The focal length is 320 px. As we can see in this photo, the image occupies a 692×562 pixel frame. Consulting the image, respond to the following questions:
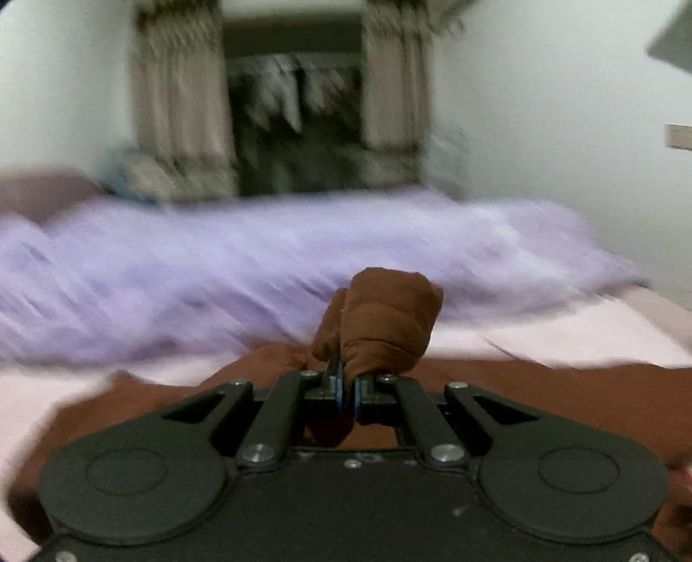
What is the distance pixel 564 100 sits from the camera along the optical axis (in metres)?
1.112

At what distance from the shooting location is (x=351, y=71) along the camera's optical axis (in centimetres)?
250.4

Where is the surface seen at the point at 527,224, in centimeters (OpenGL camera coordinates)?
(42.5, 14.9, -69.8)

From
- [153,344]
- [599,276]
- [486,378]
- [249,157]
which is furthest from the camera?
[249,157]

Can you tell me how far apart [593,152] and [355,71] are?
2.274 m

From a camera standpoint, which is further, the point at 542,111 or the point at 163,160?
the point at 163,160

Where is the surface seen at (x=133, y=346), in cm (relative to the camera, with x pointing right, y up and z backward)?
(-30.7, -8.6, -36.7)

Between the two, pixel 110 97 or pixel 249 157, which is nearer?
pixel 110 97

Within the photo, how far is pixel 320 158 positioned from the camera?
2.854 metres

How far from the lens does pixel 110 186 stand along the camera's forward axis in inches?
65.09

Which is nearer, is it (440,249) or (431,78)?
(440,249)

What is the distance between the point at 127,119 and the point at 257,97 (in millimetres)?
1176

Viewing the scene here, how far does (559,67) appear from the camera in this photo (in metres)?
1.055

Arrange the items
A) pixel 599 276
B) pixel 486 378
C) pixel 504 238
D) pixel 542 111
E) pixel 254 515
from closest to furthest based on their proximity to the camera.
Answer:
pixel 254 515, pixel 486 378, pixel 599 276, pixel 504 238, pixel 542 111

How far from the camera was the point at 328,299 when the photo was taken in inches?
18.16

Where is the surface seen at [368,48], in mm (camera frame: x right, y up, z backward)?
(117, 1828, -1991)

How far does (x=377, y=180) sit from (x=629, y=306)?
6.737 ft

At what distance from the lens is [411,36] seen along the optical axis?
2.009 meters

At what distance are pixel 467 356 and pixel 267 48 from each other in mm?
2879

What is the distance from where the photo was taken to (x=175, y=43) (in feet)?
5.272

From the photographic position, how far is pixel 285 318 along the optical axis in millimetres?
438

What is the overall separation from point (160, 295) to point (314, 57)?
2.708 metres

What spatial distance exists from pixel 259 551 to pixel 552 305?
0.551 metres
